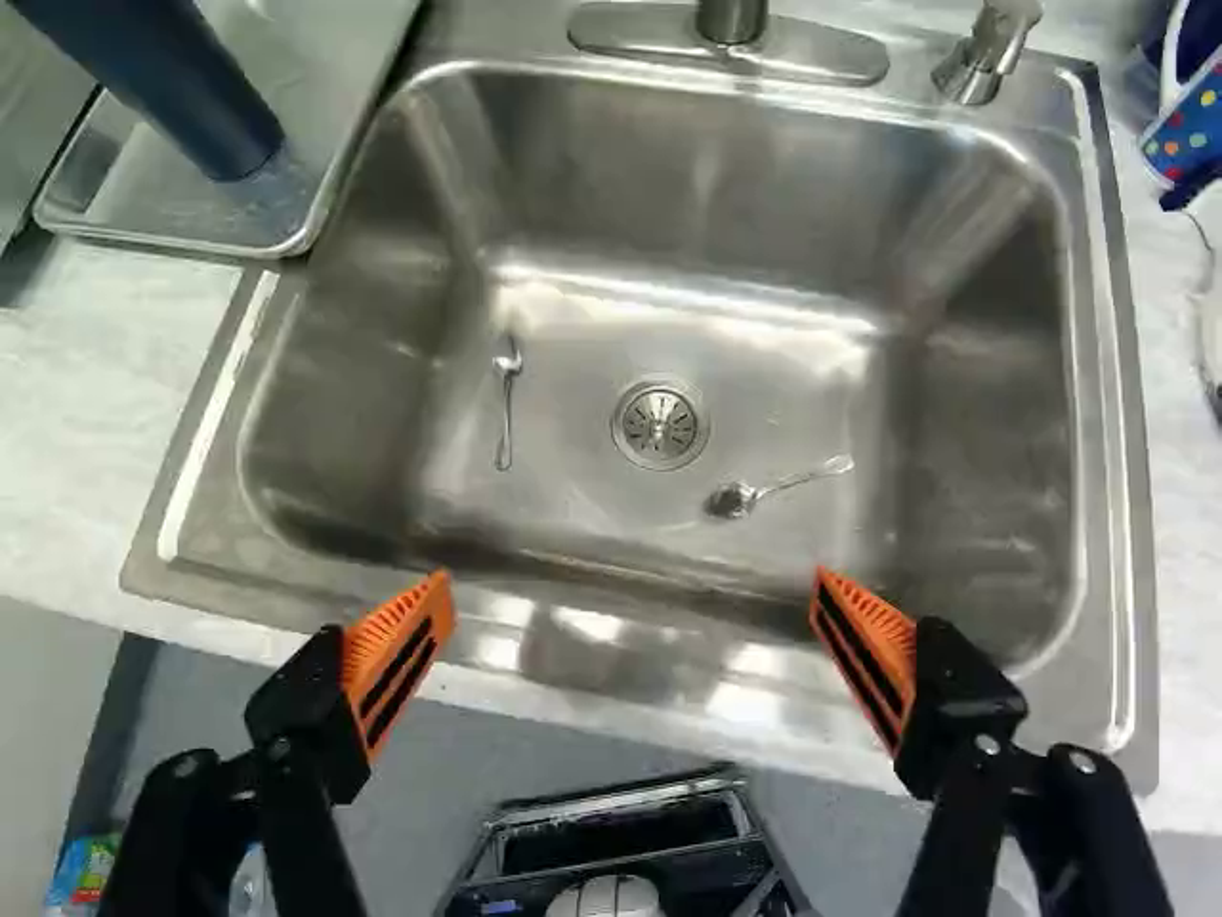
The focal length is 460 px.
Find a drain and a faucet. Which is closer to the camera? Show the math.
Drain: at (659, 428), depth ≈ 51.4 cm
Faucet: at (982, 58), depth ≈ 32.6 cm
Compare the depths: 32.6 < 51.4
Closer to the camera: faucet
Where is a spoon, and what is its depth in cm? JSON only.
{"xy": [736, 497], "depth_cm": 48.9}
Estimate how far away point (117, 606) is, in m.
0.283
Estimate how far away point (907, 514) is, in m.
0.437
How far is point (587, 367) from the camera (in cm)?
53.2
